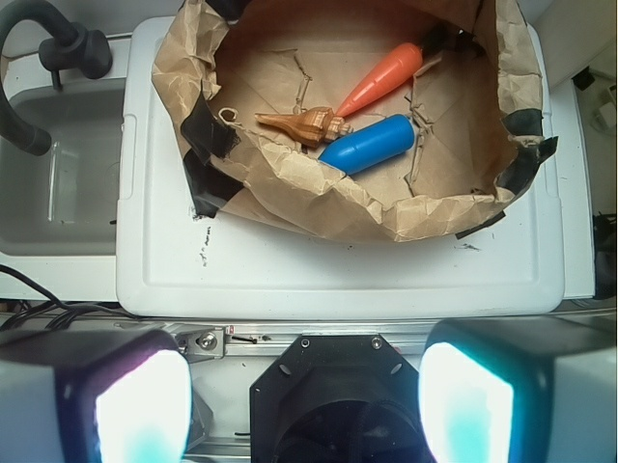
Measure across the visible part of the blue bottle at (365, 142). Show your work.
True span ~ 3.4 cm
Endpoints: (360, 129), (375, 165)
Span in the image = sqrt((375 - 360)**2 + (165 - 129)**2) = 39 px
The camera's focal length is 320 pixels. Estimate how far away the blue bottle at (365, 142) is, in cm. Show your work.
Depth = focal length * true span / span in the image = 320 * 3.4 / 39 = 27.9 cm
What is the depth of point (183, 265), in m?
0.289
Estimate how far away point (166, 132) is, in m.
0.299
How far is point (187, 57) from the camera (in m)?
0.197
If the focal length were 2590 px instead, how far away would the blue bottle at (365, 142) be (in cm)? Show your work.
Depth = focal length * true span / span in the image = 2590 * 3.4 / 39 = 225.8 cm
